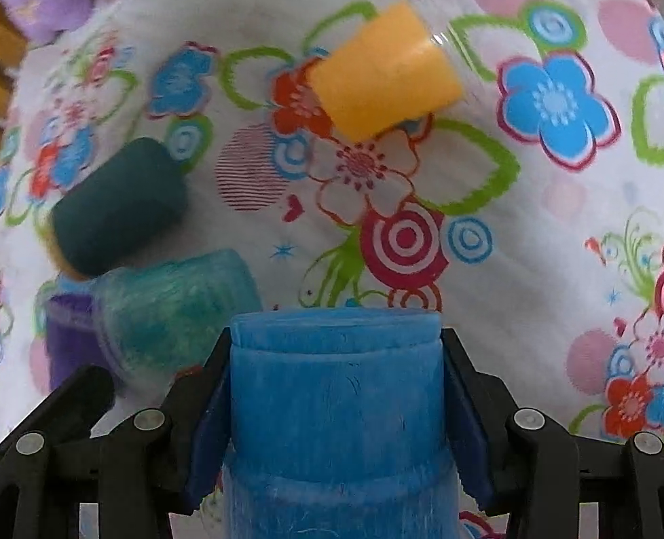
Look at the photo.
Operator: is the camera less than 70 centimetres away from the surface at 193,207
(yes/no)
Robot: Yes.
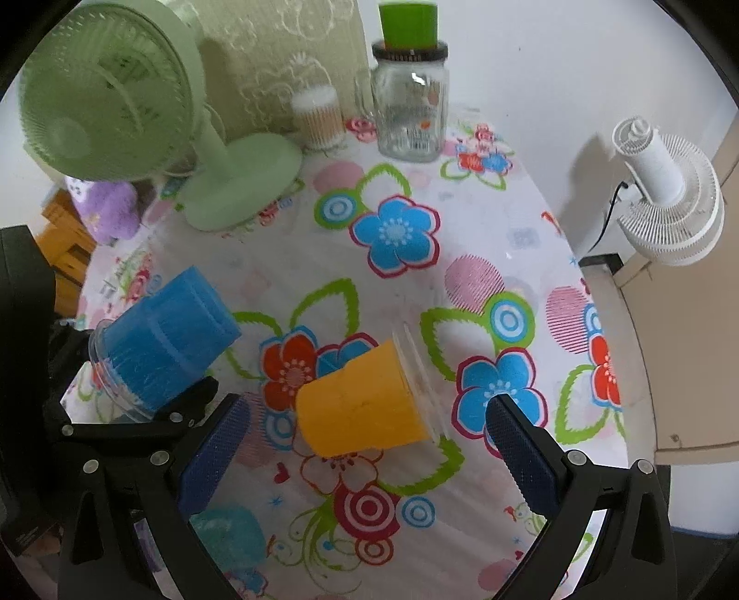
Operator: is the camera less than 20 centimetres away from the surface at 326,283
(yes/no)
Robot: No.
